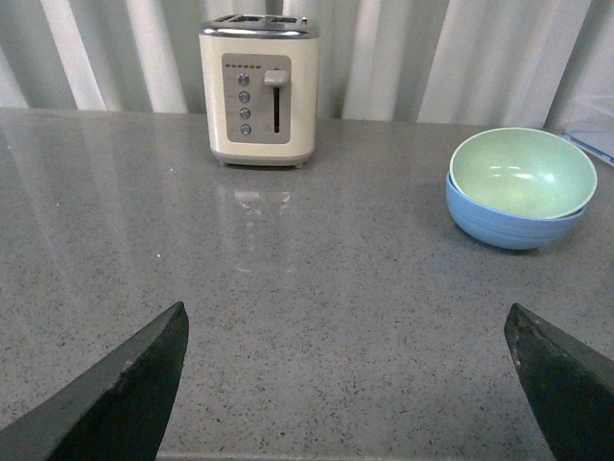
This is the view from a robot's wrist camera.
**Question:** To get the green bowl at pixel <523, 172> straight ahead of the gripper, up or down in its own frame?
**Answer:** Down

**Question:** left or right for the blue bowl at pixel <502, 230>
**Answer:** Right

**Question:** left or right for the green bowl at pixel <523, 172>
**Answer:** Right

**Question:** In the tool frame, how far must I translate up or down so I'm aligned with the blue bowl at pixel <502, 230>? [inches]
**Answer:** 4.1in down

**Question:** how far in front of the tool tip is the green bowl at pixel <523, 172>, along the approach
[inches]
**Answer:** About 13.2in

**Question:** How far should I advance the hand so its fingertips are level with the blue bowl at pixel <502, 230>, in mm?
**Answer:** About 235mm

